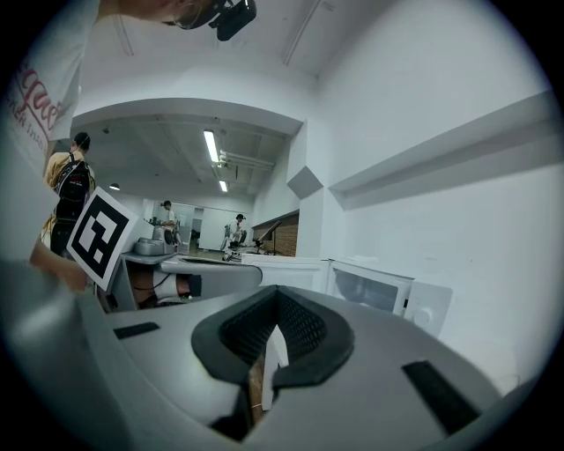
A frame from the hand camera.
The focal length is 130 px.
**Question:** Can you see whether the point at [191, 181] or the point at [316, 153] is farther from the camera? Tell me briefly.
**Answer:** The point at [191, 181], it's more distant.

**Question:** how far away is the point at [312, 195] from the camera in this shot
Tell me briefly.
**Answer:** That's 112.4 centimeters.

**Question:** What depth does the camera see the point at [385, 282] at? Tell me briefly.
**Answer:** Around 29.7 centimeters.

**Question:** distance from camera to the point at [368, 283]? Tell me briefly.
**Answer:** It's roughly 58.4 centimeters from the lens.

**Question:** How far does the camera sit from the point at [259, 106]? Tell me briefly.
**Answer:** Roughly 96.2 centimeters from the viewpoint.

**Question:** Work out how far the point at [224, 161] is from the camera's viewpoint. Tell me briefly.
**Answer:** Looks like 315.6 centimeters.

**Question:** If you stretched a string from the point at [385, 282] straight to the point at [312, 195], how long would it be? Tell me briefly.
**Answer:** Straight line: 91.8 centimeters.

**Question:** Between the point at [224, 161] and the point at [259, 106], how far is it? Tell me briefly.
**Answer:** Straight line: 259.2 centimeters.

